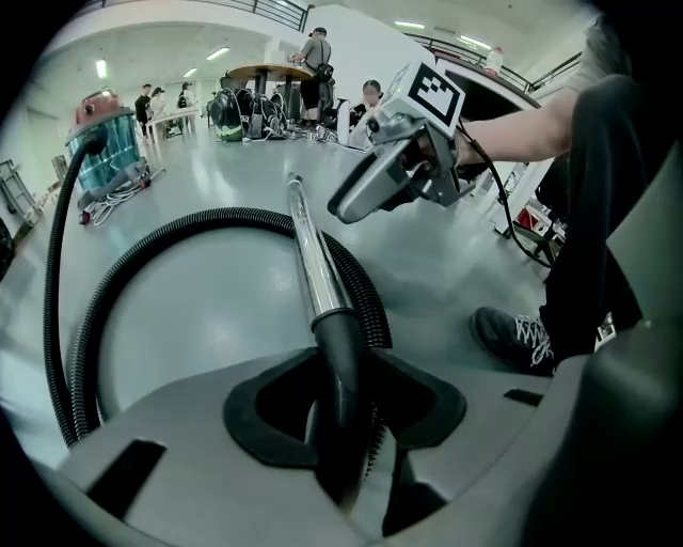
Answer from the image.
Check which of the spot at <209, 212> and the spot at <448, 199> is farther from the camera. the spot at <209, 212>
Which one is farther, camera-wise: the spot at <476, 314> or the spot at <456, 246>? the spot at <456, 246>
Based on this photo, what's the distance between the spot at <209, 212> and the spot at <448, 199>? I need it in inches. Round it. 17 in
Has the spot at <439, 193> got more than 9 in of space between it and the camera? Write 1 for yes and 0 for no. 0
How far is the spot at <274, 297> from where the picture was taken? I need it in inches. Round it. 9 in
